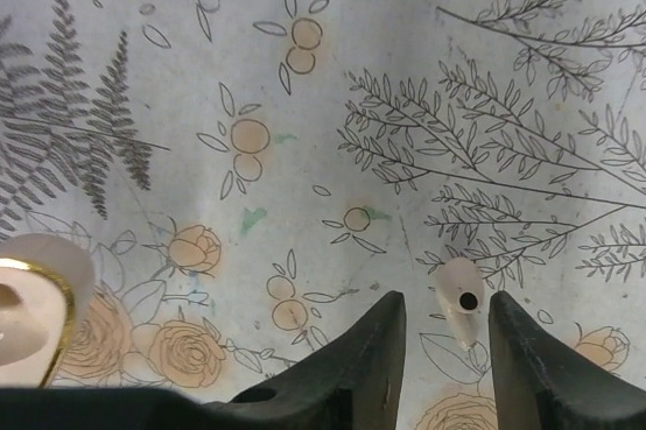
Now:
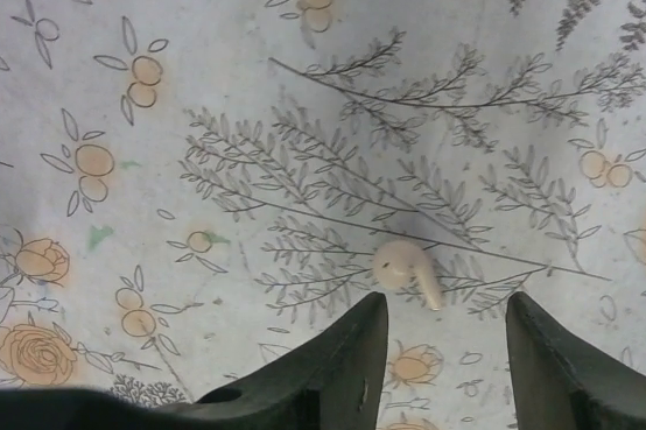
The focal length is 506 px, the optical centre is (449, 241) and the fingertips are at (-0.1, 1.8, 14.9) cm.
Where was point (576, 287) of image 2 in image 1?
out of view
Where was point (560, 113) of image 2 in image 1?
out of view
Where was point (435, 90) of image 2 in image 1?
[622, 27]
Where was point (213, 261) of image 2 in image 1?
[371, 241]
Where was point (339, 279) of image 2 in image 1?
[511, 253]
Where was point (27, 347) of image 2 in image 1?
[176, 346]
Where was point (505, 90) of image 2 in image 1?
out of view
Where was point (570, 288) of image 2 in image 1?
out of view
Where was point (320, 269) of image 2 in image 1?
[489, 243]
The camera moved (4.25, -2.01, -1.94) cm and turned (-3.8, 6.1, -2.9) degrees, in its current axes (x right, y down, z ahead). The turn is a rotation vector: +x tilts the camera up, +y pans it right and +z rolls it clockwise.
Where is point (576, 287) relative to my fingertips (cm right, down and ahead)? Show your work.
In image 1: out of view, so can't triangulate
Estimated depth ≈ 18.6 cm
Right of the camera = (x − centre x) × depth ÷ focal length = (576 − 449) × 18.6 ÷ 506 = 4.7 cm
Down from the camera = (y − centre y) × depth ÷ focal length = (287 − 241) × 18.6 ÷ 506 = 1.7 cm
From the fingertips = (right, down, depth) − fingertips = (4.7, 1.7, 18.6) − (-0.1, 1.8, 14.9) = (4.8, -0.1, 3.7) cm
Between the fingers? no
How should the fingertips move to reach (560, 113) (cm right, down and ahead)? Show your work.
In image 1: out of view, so can't triangulate
Estimated depth ≈ 16.8 cm
Right of the camera = (x − centre x) × depth ÷ focal length = (560 − 449) × 16.8 ÷ 506 = 3.7 cm
Down from the camera = (y − centre y) × depth ÷ focal length = (113 − 241) × 16.8 ÷ 506 = -4.2 cm
From the fingertips = (right, down, depth) − fingertips = (3.7, -4.2, 16.8) − (-0.1, 1.8, 14.9) = (3.8, -6.0, 1.9) cm
Between the fingers? no
